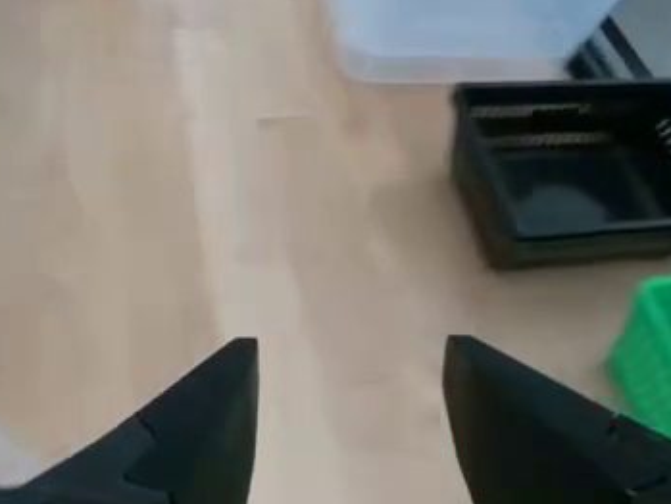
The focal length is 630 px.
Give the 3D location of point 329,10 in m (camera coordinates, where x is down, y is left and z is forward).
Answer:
(-0.180, 0.005, 0.469)

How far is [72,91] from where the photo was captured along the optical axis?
0.399 m

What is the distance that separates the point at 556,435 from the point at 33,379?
27.9 cm

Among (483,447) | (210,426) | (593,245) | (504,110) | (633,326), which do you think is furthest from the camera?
(504,110)

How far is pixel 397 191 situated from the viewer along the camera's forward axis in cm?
39.7

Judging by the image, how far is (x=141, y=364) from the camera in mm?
304

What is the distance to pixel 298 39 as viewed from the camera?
1.530ft

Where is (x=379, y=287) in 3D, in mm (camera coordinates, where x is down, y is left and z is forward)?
(20, -24, 354)

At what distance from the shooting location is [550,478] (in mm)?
73

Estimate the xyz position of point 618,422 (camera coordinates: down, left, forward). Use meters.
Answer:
(0.020, -0.033, 0.075)

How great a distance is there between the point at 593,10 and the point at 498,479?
1.459 feet

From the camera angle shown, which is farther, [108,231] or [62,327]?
[108,231]

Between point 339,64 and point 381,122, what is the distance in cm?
6.0

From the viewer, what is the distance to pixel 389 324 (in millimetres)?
342

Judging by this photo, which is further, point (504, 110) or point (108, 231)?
point (504, 110)

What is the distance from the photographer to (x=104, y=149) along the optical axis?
376mm

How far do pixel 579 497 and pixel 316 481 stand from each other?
23.8cm

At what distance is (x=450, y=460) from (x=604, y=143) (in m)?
0.248

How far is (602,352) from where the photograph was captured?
13.96 inches

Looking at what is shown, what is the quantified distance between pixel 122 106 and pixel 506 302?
0.269 m

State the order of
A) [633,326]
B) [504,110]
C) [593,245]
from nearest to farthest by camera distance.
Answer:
[633,326]
[593,245]
[504,110]

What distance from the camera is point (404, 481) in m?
0.296

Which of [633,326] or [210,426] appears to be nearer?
[210,426]
